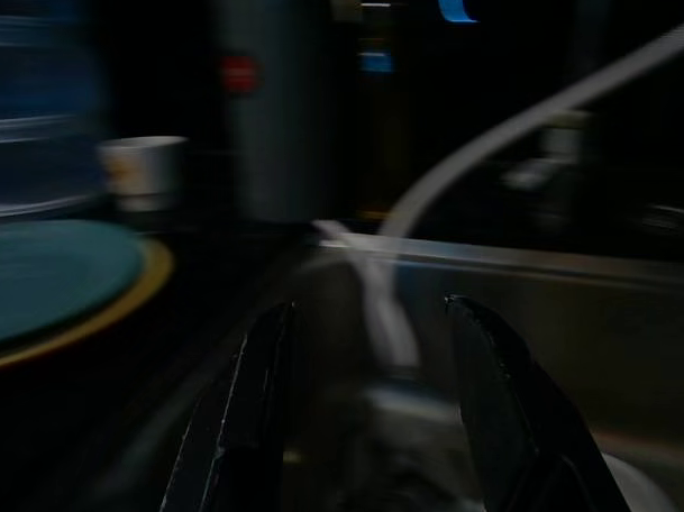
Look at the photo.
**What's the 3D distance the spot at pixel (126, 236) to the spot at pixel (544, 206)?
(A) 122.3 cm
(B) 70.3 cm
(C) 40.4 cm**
(C) 40.4 cm

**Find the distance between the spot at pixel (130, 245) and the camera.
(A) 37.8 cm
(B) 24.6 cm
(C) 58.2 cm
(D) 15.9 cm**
(A) 37.8 cm

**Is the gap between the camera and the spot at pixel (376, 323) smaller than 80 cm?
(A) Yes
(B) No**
(A) Yes

